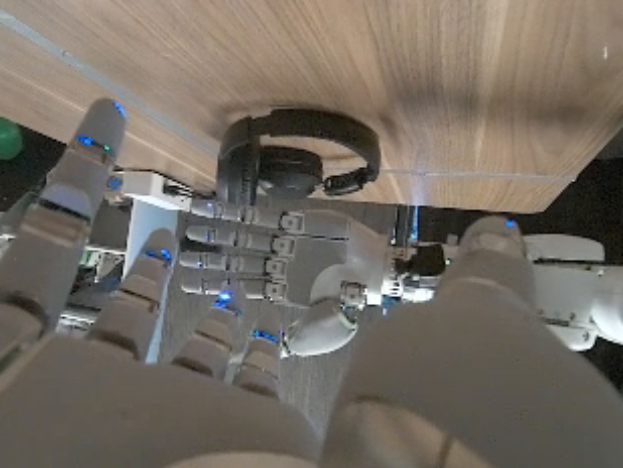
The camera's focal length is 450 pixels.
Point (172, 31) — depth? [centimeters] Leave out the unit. 33.3
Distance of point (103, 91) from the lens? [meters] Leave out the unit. 0.460
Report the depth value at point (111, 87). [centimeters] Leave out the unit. 44.6
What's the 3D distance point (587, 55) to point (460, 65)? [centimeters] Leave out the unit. 7.6
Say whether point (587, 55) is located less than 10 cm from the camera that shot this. no
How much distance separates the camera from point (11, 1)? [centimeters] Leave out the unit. 31.1
